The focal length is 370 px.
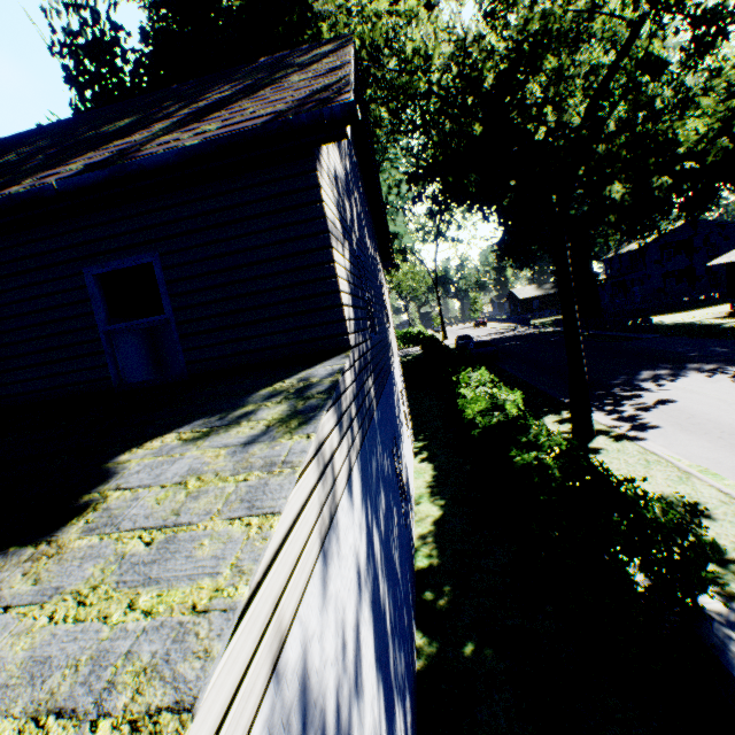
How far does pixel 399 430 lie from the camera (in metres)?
8.78

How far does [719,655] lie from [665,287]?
2200 inches

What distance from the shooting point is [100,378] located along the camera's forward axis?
472cm

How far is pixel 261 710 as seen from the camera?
50.7 inches

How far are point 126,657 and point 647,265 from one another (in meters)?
59.2

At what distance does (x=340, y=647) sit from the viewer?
220 centimetres

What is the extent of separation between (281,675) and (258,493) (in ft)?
2.49

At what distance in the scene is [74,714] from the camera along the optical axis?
3.43 ft

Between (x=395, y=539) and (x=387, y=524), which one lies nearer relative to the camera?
(x=387, y=524)

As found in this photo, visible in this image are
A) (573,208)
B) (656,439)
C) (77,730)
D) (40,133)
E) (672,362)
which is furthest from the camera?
(573,208)

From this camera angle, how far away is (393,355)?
11250 millimetres

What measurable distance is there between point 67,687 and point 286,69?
8.47 meters

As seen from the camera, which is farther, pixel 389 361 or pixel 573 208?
pixel 573 208

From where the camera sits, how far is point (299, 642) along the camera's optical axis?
1.67 metres

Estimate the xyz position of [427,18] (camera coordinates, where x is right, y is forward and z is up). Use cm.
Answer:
(146, 891, 845)

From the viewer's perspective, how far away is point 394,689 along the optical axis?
3469mm

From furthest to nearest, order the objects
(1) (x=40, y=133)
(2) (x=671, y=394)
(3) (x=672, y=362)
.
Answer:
(3) (x=672, y=362) → (2) (x=671, y=394) → (1) (x=40, y=133)

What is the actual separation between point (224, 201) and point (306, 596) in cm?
410

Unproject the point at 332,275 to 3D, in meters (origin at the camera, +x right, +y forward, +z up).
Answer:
(-0.40, 4.19, 1.05)

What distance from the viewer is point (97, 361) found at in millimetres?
4691

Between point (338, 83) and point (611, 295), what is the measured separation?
63241mm

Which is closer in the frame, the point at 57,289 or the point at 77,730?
the point at 77,730

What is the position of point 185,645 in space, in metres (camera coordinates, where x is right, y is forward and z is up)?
(-0.58, 1.17, -0.89)
